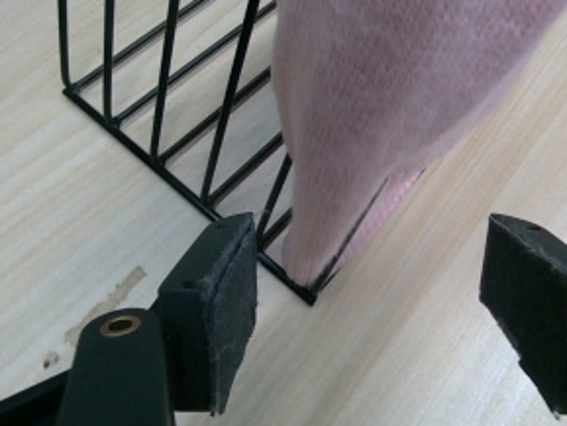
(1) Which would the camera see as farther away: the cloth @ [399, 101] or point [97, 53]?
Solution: point [97, 53]
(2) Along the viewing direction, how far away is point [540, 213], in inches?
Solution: 8 inches
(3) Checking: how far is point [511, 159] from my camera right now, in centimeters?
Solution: 21 centimeters
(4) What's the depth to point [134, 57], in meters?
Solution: 0.24 meters
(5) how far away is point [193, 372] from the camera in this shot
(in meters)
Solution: 0.07 meters
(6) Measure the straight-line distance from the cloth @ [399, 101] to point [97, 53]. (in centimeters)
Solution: 20 centimeters
